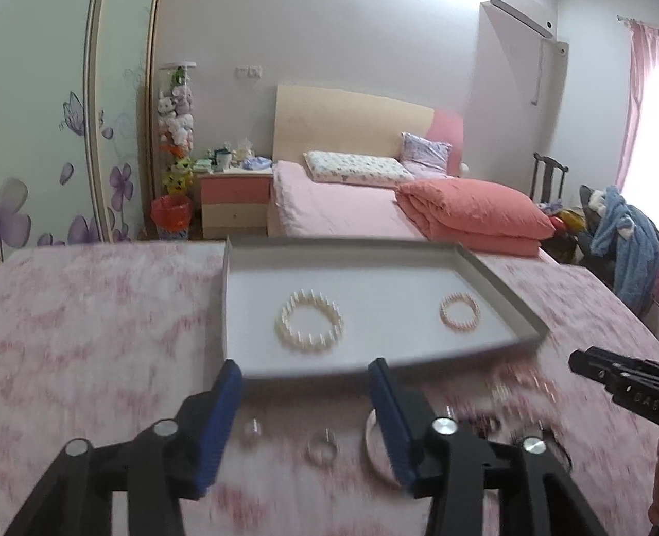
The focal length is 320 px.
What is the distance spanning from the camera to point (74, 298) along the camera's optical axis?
0.266 meters

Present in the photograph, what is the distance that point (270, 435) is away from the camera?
0.188 meters

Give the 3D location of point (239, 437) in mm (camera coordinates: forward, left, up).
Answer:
(182, 58, -111)

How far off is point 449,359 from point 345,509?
0.461 ft

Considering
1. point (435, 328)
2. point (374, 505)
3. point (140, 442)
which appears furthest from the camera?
point (435, 328)

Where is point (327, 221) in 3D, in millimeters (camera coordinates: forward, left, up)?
(1339, 9, 196)

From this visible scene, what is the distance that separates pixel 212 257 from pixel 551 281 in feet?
1.834

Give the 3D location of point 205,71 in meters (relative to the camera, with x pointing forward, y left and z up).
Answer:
(1.721, 0.800, 1.349)

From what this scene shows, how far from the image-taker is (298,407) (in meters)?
0.211

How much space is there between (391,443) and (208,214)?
6.641ft

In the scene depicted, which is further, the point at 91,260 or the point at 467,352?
the point at 91,260

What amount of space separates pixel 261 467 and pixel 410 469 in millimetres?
141

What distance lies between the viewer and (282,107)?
1.929m

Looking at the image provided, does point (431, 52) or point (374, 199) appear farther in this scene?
point (431, 52)

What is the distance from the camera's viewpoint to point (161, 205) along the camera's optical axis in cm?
176.8

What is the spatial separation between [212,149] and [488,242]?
1831 millimetres

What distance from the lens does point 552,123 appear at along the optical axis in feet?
7.790

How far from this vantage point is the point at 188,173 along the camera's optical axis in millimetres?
1861

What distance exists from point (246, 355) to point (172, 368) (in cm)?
6.3

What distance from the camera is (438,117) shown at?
2171mm

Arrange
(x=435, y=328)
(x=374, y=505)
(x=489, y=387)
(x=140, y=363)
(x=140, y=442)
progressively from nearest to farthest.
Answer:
(x=140, y=442) → (x=374, y=505) → (x=140, y=363) → (x=489, y=387) → (x=435, y=328)

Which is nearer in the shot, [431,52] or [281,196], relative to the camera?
[281,196]

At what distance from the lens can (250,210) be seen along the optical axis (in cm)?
194.3
